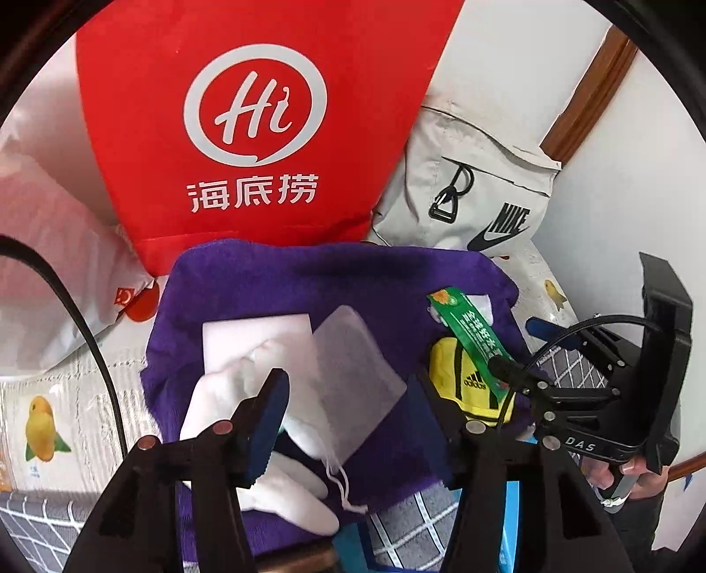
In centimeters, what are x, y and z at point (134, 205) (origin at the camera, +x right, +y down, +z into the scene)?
(-15.7, -7.4, 14.3)

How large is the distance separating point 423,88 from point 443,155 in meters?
0.099

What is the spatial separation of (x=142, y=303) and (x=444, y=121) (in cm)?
33.3

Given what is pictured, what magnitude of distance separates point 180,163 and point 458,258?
28.8 cm

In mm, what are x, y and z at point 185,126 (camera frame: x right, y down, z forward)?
(-96, -106, 111)

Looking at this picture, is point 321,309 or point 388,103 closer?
point 388,103

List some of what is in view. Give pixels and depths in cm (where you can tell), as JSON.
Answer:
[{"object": "purple towel", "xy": [308, 282], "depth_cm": 24.3}, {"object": "grey drawstring pouch", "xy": [353, 378], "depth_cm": 20.2}, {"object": "white plastic bag", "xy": [48, 246]}, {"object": "red bag", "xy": [256, 123], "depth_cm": 12.9}, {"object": "grey Nike bag", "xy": [477, 198], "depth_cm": 25.4}, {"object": "white glove", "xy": [212, 401], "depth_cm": 13.0}]

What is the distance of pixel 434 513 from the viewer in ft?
0.591

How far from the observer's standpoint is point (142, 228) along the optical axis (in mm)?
165

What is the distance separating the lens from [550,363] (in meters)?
0.289

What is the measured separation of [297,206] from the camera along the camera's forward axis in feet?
0.663

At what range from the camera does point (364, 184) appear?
20.5cm

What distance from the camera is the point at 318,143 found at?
15.7cm

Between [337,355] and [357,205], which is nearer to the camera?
[337,355]

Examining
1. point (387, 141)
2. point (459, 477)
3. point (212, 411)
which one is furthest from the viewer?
point (387, 141)

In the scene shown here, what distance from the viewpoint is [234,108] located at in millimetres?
115

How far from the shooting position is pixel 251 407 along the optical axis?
8.7cm

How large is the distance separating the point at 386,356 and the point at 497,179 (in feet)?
0.762
